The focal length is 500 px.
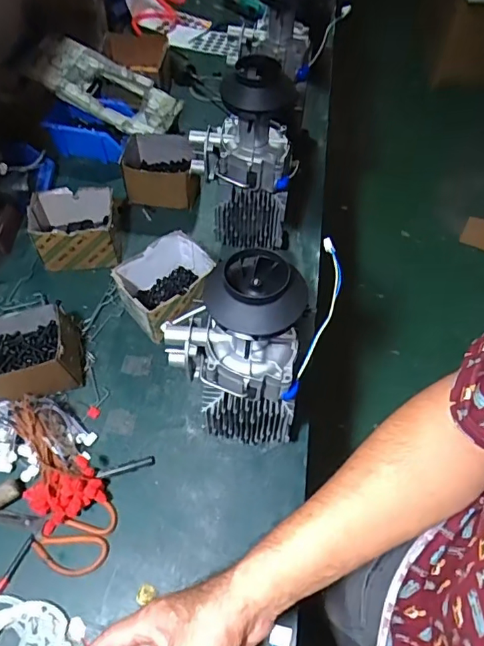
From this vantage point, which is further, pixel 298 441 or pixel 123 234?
pixel 123 234

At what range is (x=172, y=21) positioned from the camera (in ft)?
4.047

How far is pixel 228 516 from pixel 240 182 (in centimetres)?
49.6

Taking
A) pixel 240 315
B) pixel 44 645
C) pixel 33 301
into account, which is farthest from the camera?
pixel 33 301

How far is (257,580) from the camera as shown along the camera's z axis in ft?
1.288

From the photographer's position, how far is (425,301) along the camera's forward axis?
1.966 meters

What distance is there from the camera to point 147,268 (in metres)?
0.870

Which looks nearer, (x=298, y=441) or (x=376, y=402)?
(x=298, y=441)

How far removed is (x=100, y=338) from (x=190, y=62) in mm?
684

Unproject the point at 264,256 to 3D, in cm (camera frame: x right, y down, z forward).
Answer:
(2.4, -7.0, 52.6)

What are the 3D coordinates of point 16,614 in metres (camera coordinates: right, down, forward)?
(-0.282, 0.365, 0.628)

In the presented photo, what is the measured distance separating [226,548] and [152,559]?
102 millimetres

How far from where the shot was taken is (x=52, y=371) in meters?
0.728

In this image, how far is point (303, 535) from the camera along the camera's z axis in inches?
15.59

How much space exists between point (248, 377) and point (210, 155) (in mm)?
393

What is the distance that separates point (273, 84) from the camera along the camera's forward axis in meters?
0.713

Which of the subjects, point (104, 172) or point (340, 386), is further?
point (340, 386)

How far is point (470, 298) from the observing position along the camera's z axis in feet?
6.295

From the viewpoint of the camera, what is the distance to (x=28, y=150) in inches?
39.54

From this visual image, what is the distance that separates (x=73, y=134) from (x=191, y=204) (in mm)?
277

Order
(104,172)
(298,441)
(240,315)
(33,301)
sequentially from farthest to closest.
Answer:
(104,172) > (33,301) > (298,441) > (240,315)

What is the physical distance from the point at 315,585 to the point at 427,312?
67.91 inches

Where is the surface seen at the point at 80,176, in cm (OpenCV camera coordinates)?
(-34.2, -31.2, 107.0)
